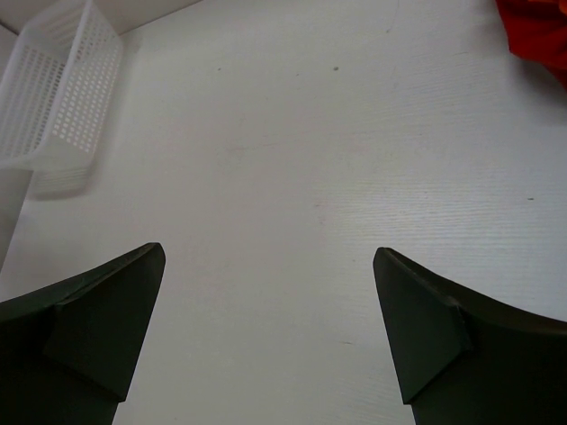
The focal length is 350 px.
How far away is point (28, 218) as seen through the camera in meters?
0.729

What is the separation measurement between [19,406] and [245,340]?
34.2cm

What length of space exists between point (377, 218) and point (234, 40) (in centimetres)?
38.9

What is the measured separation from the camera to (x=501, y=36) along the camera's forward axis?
358mm

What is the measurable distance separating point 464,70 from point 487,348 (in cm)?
37.6

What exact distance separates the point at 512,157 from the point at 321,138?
200 mm

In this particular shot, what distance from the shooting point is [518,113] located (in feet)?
1.078

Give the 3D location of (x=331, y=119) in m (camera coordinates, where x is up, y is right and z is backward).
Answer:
(0.113, 0.059, -0.431)

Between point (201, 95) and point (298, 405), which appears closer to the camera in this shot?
point (298, 405)

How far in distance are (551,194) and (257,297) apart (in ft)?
0.989

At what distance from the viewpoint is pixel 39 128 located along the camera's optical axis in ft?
2.370

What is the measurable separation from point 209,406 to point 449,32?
0.497 meters

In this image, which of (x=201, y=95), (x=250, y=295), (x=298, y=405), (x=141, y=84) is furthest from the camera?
(x=141, y=84)

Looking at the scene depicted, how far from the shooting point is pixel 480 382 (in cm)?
7.2

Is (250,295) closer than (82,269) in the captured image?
Yes

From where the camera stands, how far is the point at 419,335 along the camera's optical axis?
4.01 inches

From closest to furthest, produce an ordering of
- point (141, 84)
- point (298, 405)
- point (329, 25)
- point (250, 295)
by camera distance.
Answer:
point (298, 405) < point (250, 295) < point (329, 25) < point (141, 84)

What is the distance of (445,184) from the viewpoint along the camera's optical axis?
34.2 centimetres

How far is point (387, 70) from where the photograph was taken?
412 mm

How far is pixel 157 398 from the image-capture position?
1.421 ft

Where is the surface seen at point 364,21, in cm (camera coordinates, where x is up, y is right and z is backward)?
(24.5, 10.4, -45.1)

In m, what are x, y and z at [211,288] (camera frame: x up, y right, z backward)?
(-0.096, -0.090, -0.441)

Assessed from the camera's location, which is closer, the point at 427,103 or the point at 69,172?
the point at 427,103
